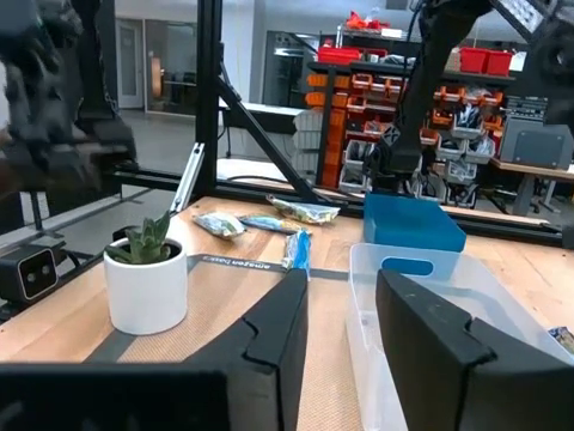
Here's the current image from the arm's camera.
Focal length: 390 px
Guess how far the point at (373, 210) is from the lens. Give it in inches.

26 in

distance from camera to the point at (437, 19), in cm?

54 cm

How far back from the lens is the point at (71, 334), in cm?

37 cm

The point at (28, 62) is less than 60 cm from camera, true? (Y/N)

Y

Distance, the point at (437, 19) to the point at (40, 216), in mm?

2847 mm

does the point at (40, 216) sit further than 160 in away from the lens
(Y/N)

N

